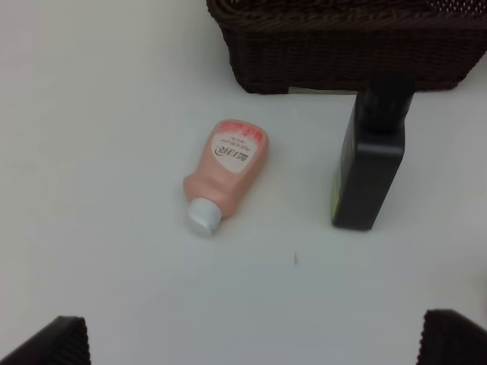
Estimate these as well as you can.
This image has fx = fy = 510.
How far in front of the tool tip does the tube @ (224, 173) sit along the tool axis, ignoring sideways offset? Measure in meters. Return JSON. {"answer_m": 0.301}
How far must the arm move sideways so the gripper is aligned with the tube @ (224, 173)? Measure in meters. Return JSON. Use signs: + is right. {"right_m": -0.015}
